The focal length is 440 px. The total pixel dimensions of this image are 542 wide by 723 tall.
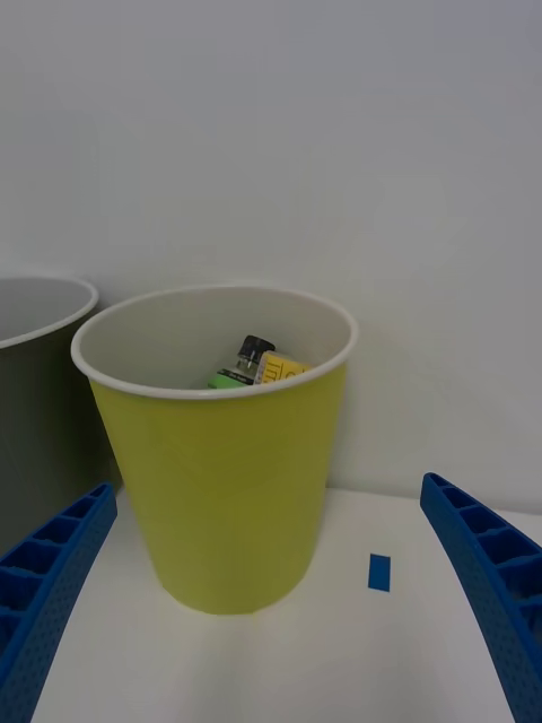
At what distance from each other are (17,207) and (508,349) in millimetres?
485

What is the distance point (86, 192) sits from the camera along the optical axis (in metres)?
0.409

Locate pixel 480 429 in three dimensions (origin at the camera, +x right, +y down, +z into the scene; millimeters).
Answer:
(211, 67, 440)

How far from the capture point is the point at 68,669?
330 mm

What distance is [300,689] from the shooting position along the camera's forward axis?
31.6 cm

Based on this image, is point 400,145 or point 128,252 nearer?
point 400,145

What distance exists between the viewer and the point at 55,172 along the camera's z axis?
16.04 inches

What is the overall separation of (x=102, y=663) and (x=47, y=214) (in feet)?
1.294

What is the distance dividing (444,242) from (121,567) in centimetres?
40.6

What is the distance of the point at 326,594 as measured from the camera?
384mm

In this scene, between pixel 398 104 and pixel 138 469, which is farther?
pixel 398 104

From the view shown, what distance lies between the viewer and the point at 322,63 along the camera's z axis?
330 millimetres

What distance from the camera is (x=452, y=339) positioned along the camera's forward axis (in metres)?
0.401

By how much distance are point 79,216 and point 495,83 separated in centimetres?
36.4

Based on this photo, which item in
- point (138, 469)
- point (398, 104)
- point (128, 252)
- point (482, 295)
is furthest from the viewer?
point (128, 252)

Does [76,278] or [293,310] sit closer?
[293,310]

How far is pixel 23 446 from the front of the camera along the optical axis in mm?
355

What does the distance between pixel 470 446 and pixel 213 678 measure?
0.314m

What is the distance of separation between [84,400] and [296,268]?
0.735 ft

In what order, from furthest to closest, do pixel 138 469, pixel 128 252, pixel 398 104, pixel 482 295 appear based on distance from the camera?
pixel 128 252
pixel 482 295
pixel 398 104
pixel 138 469

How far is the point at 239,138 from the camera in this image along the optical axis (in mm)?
363

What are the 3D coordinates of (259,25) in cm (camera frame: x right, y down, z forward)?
(-0.8, -25.2, 32.8)

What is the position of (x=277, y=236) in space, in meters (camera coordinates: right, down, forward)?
(0.007, -0.110, 0.386)
